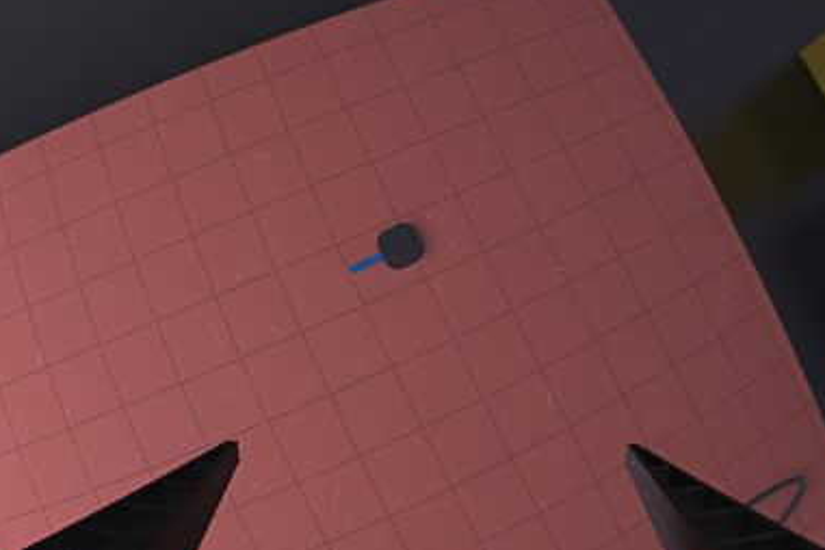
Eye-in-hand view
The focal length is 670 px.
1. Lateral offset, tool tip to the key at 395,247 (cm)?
left by 2.5
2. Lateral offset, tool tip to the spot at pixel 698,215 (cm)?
right by 19.5
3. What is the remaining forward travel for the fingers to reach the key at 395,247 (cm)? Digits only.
26.5
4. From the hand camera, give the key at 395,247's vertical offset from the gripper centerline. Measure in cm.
up by 0.9
